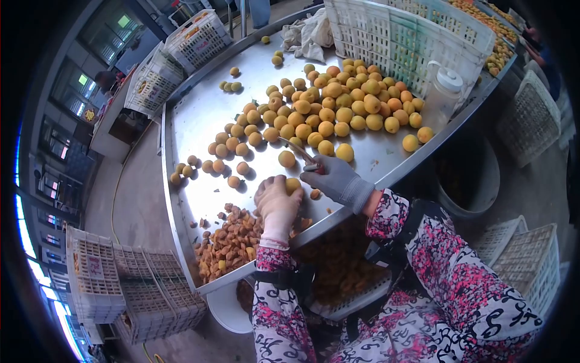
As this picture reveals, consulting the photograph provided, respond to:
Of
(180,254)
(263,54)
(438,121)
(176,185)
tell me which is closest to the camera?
(438,121)

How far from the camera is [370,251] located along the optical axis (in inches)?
10.04

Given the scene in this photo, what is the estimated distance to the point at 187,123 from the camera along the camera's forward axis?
0.696 m

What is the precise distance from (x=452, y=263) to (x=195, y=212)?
2.220 ft

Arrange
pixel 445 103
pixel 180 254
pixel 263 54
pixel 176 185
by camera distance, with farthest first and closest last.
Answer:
1. pixel 263 54
2. pixel 176 185
3. pixel 180 254
4. pixel 445 103

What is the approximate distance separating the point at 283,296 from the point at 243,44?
1141mm

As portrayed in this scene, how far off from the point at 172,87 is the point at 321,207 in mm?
1075

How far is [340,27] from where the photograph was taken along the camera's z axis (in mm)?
442

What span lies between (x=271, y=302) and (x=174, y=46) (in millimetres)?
1137

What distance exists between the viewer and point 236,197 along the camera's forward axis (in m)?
0.510

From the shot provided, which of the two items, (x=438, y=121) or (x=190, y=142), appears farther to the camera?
(x=190, y=142)

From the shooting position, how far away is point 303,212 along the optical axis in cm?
46.2

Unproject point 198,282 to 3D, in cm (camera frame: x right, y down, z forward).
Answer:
(-30.3, 29.7, 43.1)

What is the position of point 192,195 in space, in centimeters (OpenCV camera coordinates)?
(-37.3, 4.5, 56.8)

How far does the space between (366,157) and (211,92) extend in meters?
0.728

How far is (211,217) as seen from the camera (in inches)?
19.89

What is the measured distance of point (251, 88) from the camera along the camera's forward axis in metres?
0.648

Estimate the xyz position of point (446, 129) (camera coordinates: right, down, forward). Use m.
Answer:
(0.373, -0.134, 0.348)

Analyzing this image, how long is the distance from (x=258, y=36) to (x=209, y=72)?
34.4cm

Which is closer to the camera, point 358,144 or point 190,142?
point 358,144

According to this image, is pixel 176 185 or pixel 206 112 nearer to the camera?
pixel 176 185

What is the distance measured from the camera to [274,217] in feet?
1.161

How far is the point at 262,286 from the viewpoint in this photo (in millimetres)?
285
